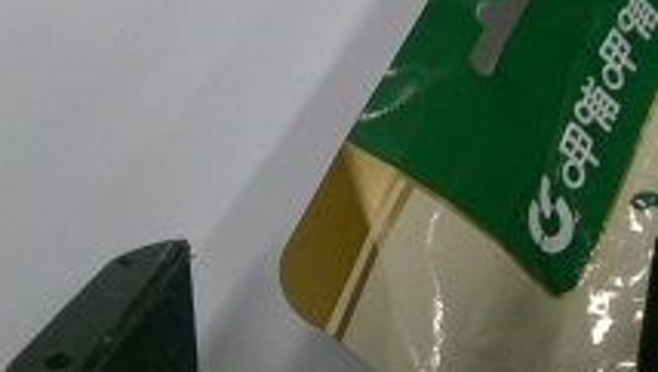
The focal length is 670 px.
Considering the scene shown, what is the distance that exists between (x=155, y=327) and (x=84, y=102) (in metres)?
0.073

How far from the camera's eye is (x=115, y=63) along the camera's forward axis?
141mm

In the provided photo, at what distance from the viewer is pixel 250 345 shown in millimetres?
115

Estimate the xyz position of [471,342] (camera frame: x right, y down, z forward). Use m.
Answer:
(0.021, 0.024, 0.098)

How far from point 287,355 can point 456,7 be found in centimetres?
6.6

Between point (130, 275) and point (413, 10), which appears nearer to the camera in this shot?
point (130, 275)

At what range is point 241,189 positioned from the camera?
0.128m

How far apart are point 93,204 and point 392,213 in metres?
0.061

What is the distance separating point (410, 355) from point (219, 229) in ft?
0.158

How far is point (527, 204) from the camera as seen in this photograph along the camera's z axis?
0.110m

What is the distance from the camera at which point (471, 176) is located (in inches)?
4.15

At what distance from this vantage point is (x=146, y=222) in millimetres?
126

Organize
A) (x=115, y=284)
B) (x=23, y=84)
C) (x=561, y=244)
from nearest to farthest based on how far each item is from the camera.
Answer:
(x=115, y=284), (x=561, y=244), (x=23, y=84)

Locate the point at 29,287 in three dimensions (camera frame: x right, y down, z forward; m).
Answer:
(-0.054, 0.019, 0.121)

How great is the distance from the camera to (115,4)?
5.78 inches

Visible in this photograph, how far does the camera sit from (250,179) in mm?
129

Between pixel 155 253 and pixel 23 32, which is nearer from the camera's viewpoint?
pixel 155 253

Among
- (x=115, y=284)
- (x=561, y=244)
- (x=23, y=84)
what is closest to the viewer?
(x=115, y=284)

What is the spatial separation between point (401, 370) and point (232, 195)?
5.2 cm

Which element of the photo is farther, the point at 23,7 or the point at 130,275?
the point at 23,7

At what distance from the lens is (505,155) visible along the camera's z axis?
0.361ft

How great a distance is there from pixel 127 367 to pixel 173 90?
78mm

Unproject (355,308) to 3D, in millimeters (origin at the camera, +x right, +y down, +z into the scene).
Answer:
(4, 17, 90)
